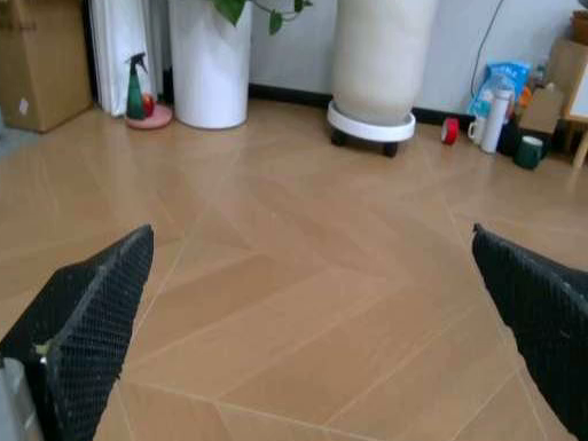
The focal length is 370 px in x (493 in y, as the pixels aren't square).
1. In this picture, how far from the camera is point (x=464, y=290) (meters)?
1.0 meters
2. Range to point (x=187, y=121) (meters)?
1.7 meters
3. What's the camera depth reading for point (x=434, y=286) (meters)?
1.0 meters
4. Quick one: point (x=459, y=2) or point (x=345, y=222), which is farther out from the camera?
point (x=459, y=2)
5. How long would a straight line from point (x=238, y=111) to point (x=459, y=2) be (meters)?
1.2 meters
6. Which lies at a shorter distance from the camera: point (x=307, y=380) or point (x=238, y=111)?
point (x=307, y=380)
7. Taking depth into account, what's the distance between point (x=434, y=286) and point (x=345, y=222) (meters)?
0.3 meters
